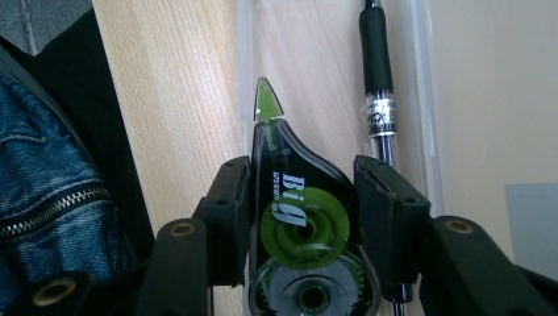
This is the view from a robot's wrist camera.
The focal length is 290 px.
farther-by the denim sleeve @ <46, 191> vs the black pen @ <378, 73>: 3.4 centimetres
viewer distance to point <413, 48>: 13.2 centimetres
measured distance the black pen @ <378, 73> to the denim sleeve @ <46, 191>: 18.3 centimetres
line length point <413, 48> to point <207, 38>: 10.0 centimetres
